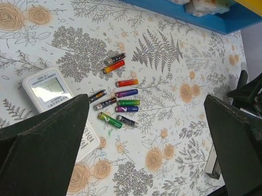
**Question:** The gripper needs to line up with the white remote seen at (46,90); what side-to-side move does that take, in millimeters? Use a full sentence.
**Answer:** For the fingers to line up with the white remote seen at (46,90), the hand should shift 130 millimeters left.

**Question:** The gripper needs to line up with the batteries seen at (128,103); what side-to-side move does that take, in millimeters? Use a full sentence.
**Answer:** For the fingers to line up with the batteries seen at (128,103), the hand should shift 35 millimeters left.

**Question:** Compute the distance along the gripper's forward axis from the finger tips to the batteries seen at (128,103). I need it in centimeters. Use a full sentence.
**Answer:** Along the gripper's pointing direction, the batteries seen at (128,103) lies ahead of the fingertips by 10.4 centimeters.

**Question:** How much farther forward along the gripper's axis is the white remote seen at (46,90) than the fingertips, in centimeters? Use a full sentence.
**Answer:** The gripper's remaining advance to be level with the white remote seen at (46,90) is 6.6 centimeters.

